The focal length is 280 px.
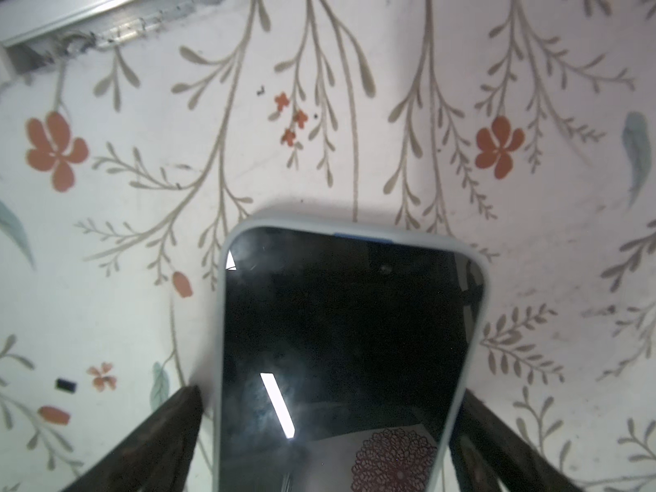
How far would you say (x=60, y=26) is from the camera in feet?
0.277

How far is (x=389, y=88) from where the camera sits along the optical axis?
72 millimetres

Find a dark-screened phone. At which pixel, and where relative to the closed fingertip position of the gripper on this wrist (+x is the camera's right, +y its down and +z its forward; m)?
(347, 340), offset (0.009, -0.025, -0.014)

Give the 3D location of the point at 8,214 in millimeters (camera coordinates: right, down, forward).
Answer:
(-93, -9, 78)

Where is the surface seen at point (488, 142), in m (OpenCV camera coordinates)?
(0.044, -0.027, 0.076)

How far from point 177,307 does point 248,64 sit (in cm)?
7.0

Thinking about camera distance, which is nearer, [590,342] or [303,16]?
[303,16]

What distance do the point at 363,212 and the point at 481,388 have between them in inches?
2.83

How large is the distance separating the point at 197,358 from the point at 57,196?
0.061 m

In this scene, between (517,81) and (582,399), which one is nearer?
(517,81)

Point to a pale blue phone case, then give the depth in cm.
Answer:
[219, 340], 7.9 cm

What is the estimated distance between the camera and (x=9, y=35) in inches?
3.29

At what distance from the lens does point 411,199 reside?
8.0 cm

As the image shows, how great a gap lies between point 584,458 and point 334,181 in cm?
13.3

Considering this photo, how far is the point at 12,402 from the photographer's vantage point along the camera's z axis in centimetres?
9.4

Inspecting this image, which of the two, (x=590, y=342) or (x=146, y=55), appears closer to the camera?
(x=146, y=55)

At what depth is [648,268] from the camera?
0.087 meters

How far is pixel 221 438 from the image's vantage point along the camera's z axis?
87 millimetres

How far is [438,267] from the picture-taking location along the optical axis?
7.6 centimetres
